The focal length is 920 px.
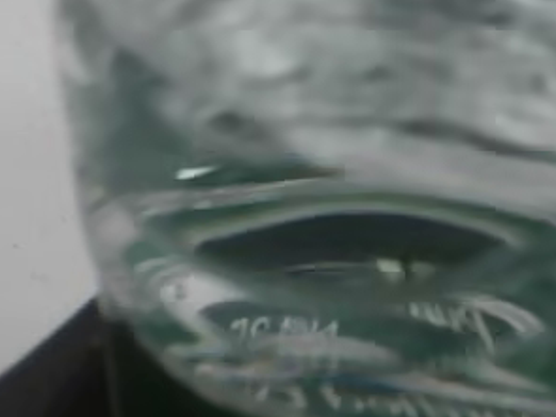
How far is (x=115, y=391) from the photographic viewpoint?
0.101 meters

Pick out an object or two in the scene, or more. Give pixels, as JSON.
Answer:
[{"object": "bottle", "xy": [432, 142]}]

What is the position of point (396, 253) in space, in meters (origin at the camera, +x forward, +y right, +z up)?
(0.173, 0.022, -0.008)

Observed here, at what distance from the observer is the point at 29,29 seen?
0.725ft

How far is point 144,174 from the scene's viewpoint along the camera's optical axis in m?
0.188

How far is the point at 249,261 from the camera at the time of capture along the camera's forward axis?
0.166 meters

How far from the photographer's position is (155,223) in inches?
6.89

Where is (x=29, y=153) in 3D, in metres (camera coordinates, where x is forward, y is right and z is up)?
(0.188, -0.048, 0.011)

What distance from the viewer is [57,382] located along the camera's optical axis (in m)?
0.094

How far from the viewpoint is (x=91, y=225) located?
0.175 metres

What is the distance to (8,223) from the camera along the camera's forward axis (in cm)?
17.3
